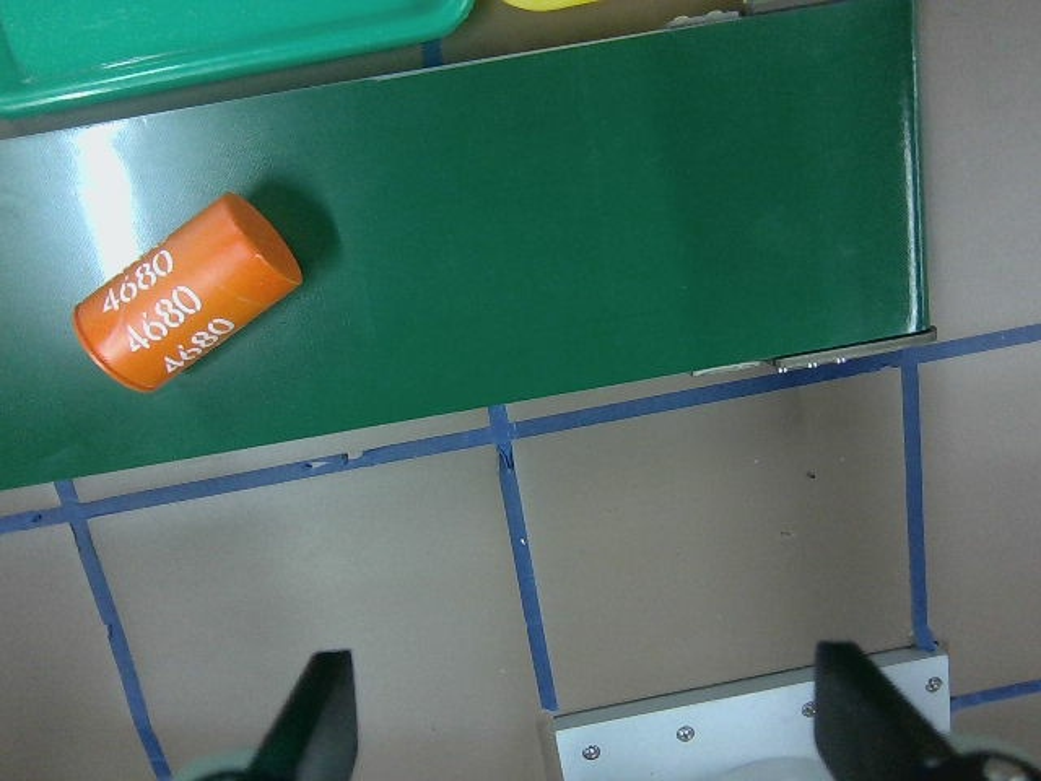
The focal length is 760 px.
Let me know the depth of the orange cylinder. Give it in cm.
30.8 cm
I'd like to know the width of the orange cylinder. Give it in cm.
4.6 cm
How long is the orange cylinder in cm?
9.2 cm
